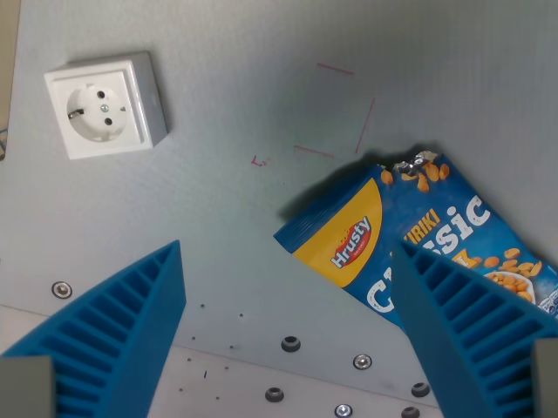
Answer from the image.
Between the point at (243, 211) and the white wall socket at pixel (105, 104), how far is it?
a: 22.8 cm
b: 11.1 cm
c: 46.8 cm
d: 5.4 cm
b
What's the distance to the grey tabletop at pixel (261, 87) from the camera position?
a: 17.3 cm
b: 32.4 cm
b
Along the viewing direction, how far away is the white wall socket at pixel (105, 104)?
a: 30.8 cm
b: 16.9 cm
a
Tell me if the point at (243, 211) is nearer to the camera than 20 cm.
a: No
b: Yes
a
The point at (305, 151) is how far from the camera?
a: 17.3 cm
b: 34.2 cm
b
